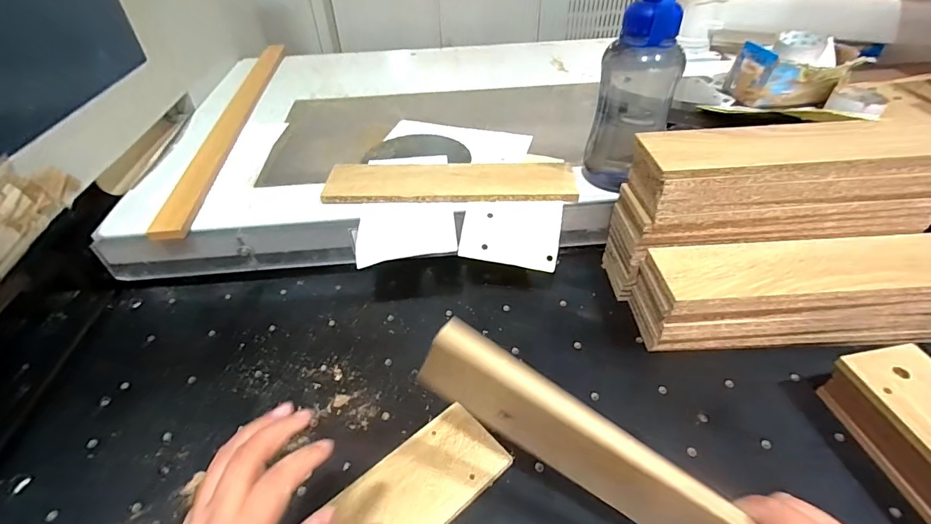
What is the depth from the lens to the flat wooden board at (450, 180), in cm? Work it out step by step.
Opposite edges: (324, 184), (575, 182)
Real size across the view ≈ 38.1 cm
Size in the image = √((575 - 324)² + (184 - 182)²) = 251 px
Focal length ≈ 450 px
Distance from the camera = focal length × real size / size in the image = 450 × 38.1 / 251 = 68.3 cm
